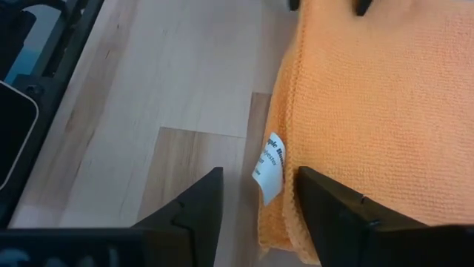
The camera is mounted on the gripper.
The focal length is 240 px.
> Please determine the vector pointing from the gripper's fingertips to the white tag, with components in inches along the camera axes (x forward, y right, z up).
(-0.5, 0.1, 0.1)
